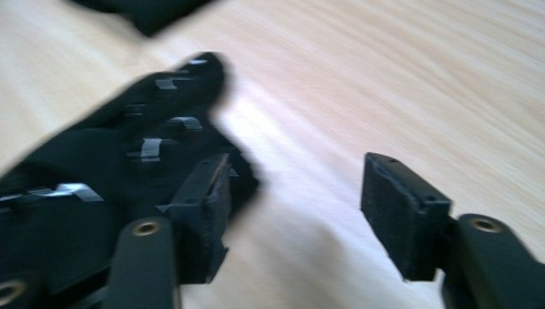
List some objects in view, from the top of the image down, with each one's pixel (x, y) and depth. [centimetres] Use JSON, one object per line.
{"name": "black object", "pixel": [153, 149], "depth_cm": 13.0}
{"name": "black object", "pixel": [485, 265], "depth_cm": 6.5}

